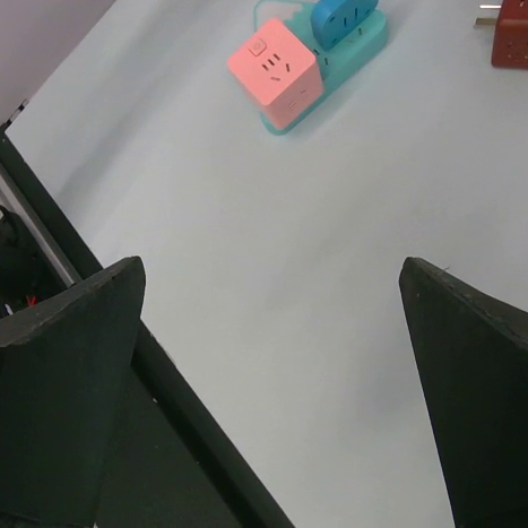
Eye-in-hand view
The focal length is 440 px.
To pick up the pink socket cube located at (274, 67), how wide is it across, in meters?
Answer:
0.081 m
